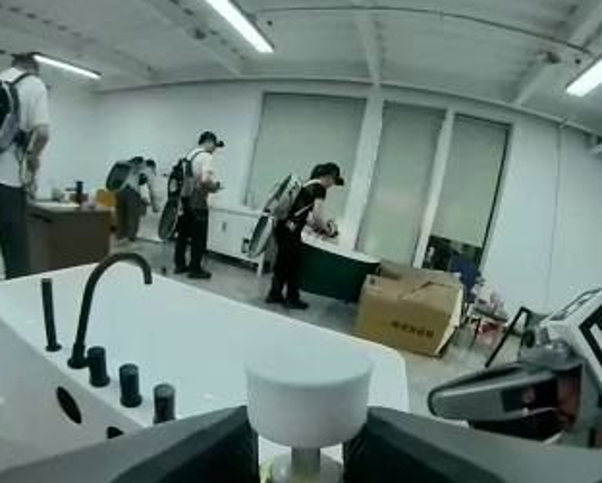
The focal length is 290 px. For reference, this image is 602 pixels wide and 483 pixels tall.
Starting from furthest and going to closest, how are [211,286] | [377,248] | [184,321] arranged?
[377,248] > [211,286] > [184,321]

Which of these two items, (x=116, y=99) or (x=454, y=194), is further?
(x=116, y=99)

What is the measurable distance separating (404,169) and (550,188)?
6.122 feet

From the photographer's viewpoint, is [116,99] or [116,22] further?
[116,99]

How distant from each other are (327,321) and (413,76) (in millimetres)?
3090

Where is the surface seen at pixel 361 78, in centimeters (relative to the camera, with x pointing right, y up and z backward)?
(77.3, 207.8, -345.2)

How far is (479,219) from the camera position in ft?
11.184

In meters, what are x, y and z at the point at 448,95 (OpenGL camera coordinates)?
(1.863, 1.868, -3.321)

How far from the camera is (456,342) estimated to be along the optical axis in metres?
2.618

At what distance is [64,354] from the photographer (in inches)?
22.70

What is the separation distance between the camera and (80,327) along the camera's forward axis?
1.849 ft

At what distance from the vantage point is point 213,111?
14.309ft

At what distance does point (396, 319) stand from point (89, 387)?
7.134 ft

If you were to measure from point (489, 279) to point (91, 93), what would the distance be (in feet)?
24.744

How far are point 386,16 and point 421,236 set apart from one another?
2499 mm

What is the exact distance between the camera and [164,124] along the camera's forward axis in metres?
4.652

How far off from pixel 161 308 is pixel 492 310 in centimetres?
277.6

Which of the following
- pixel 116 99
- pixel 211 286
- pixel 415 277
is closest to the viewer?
pixel 415 277

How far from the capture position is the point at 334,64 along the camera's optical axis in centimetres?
356.2

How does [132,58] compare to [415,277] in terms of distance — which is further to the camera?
[132,58]

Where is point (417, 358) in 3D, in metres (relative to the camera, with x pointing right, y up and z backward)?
(0.968, -0.949, -2.195)

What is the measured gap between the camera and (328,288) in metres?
3.309

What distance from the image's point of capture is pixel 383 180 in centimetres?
378.5
